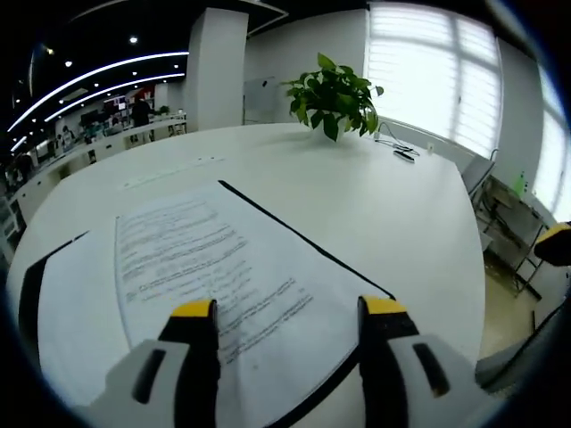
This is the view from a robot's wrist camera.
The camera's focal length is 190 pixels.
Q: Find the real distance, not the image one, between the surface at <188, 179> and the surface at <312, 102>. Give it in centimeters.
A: 51.8 cm.
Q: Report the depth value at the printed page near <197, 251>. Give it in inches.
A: 6.5 in.
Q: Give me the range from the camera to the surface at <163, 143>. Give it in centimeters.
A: 66.3 cm.
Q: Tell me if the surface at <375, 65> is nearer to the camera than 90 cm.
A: No.
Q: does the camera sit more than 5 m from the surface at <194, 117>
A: No.
